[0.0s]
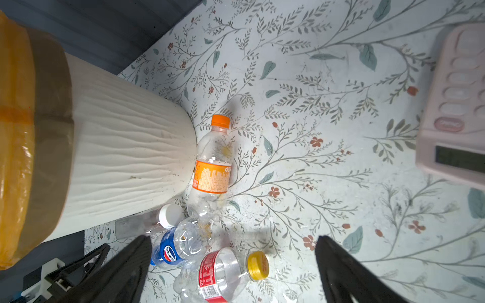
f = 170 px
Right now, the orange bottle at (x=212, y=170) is 163 mm from the gripper tips.
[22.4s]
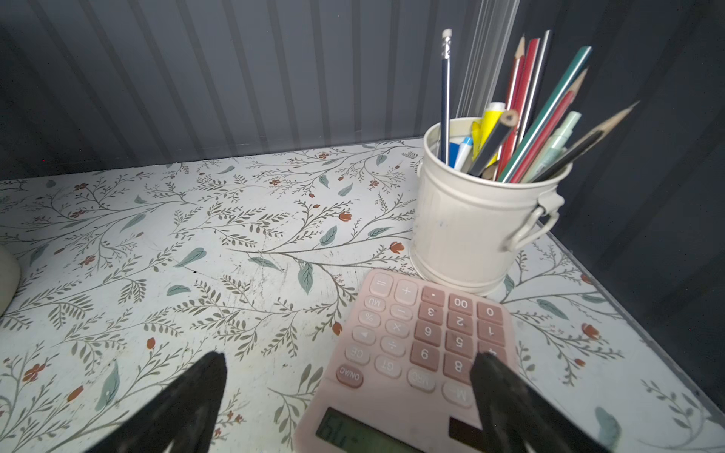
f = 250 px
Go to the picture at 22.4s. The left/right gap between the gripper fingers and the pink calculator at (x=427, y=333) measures 59 mm right.
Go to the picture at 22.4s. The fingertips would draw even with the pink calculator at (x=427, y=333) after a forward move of 69 mm.
